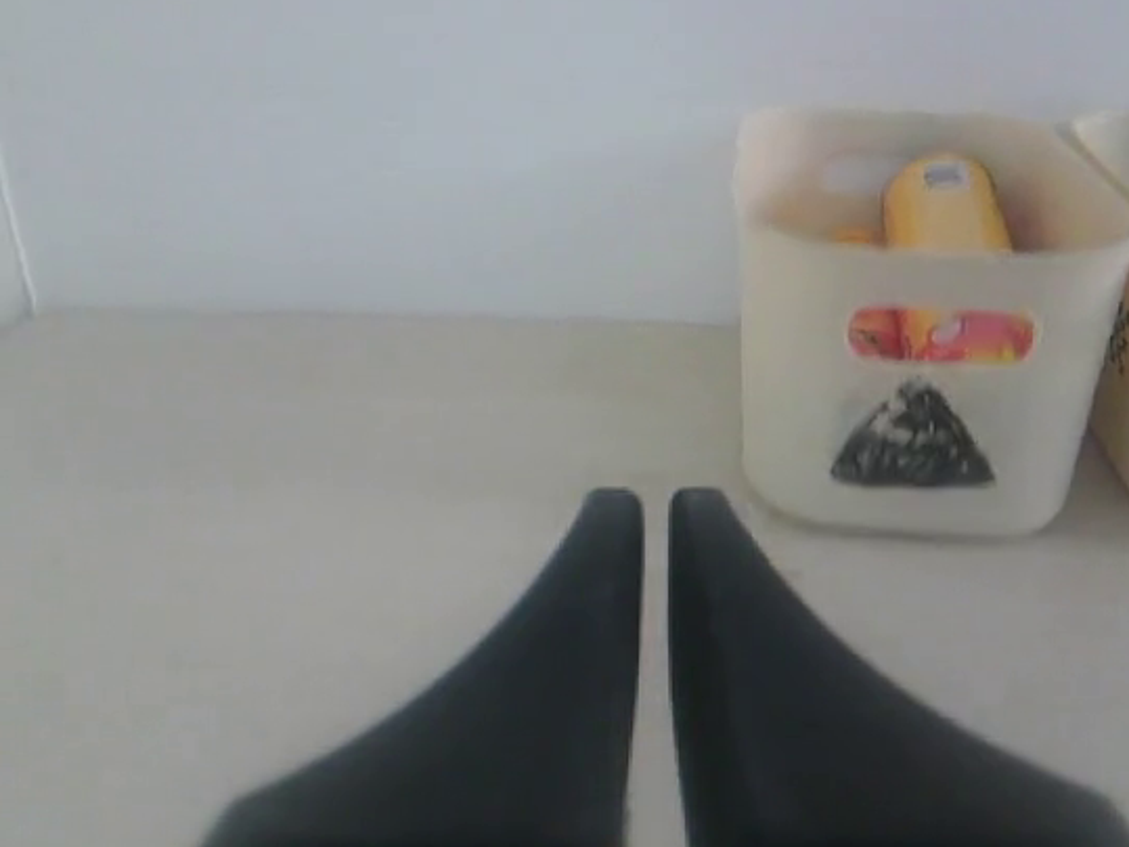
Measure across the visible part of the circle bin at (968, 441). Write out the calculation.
Physical size ≈ 15.8 cm
Edges: (743, 316), (1109, 330)
Size in the image = √((1109 - 743)² + (330 - 316)²) = 366 px
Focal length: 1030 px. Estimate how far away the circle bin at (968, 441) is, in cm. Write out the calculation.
Distance = focal length × physical size / size in the image = 1030 × 15.8 / 366 = 44.5 cm
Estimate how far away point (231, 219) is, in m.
0.691
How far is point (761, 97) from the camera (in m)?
0.643
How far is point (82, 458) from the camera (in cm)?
55.2
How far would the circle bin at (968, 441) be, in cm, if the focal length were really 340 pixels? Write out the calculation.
Distance = focal length × physical size / size in the image = 340 × 15.8 / 366 = 14.7 cm
